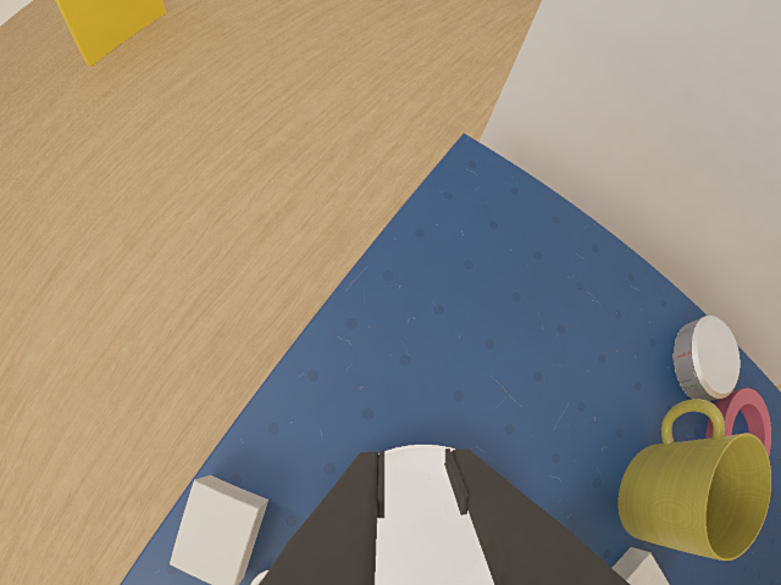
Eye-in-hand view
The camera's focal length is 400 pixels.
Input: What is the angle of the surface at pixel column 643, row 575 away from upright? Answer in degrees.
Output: 90°
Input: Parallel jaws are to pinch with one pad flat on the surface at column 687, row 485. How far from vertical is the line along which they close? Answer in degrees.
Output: 89°
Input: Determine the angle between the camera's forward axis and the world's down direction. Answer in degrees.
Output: 21°
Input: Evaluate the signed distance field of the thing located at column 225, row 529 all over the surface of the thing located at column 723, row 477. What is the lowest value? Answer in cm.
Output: 28.5cm
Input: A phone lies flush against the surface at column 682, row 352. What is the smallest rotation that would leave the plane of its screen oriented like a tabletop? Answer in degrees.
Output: 90°
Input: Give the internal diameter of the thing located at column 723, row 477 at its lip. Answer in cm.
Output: 9.4cm
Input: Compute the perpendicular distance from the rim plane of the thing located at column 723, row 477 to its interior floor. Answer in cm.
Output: 10.1cm
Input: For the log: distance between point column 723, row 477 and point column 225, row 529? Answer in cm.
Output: 40.0cm
